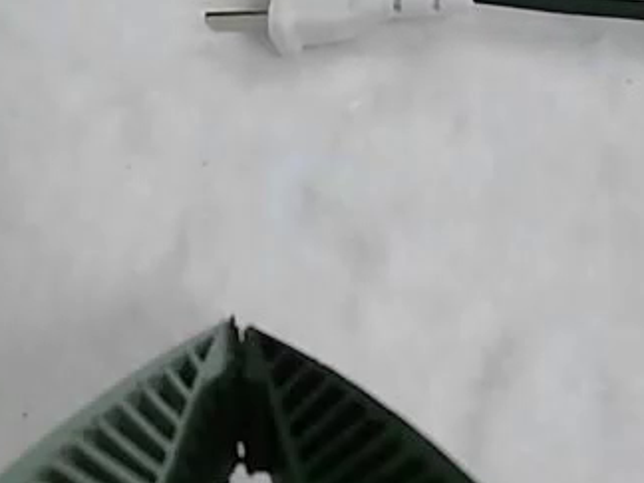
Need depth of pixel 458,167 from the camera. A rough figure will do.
about 15 centimeters
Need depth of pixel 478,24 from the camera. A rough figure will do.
about 16 centimeters
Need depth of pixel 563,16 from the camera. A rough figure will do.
about 16 centimeters
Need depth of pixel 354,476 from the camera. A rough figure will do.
about 10 centimeters
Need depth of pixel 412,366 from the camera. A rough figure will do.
about 15 centimeters
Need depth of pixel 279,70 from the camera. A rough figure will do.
about 16 centimeters
